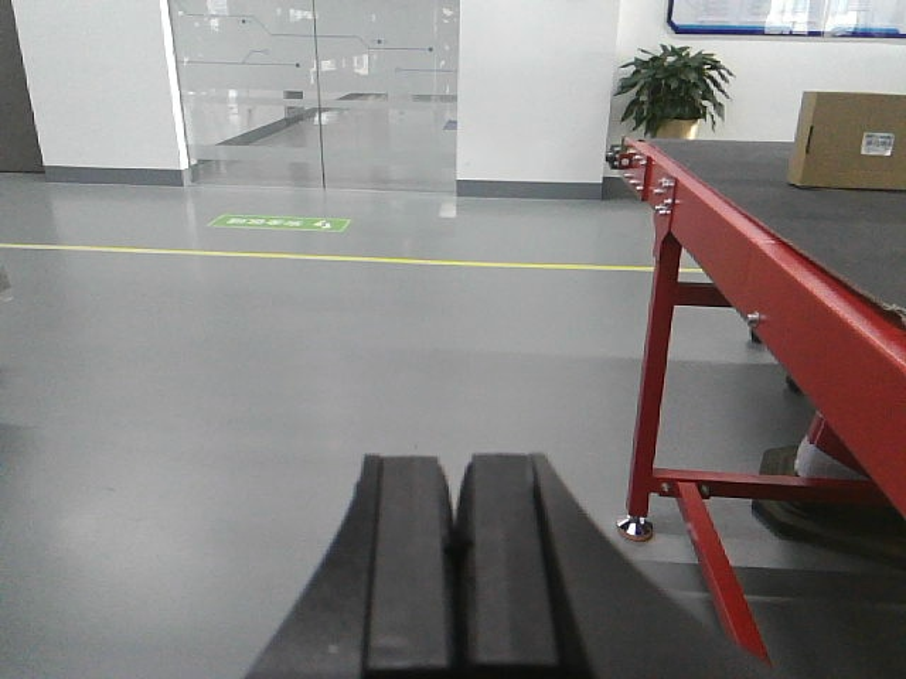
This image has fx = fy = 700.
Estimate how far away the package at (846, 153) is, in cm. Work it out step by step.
Real size ~ 15.4 cm
Endpoints: (846, 188), (848, 92)
Size in pixels = sqrt((848 - 846)**2 + (188 - 92)**2) = 96 px
Distance from the camera = focal length * real size / size in pixels = 700 * 15.4 / 96 = 112.3 cm
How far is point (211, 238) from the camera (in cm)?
344.6
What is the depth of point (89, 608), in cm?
127.8
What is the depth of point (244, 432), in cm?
182.5
